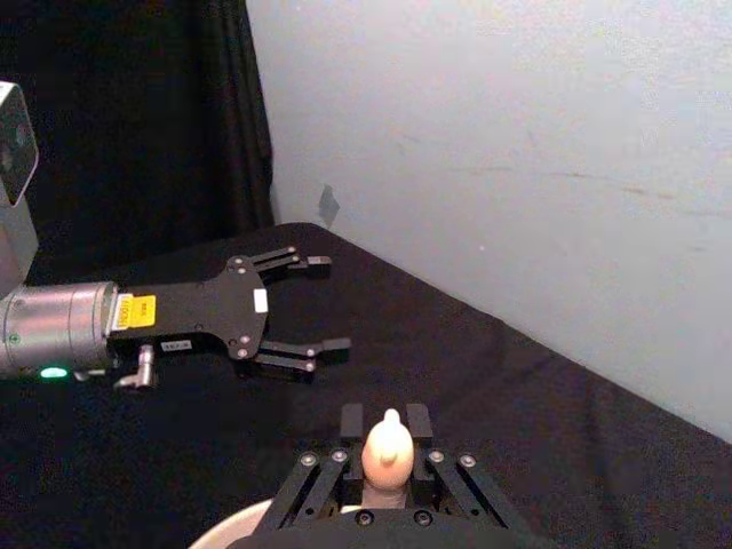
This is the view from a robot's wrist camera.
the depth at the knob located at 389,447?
5.1 inches

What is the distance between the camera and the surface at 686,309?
13.6 inches

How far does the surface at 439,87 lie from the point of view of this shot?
19.2 inches

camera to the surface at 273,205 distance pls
37.9 inches

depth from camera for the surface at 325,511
4.5 inches

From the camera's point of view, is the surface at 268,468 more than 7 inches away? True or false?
True

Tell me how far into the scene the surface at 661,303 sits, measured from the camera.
14.2 inches

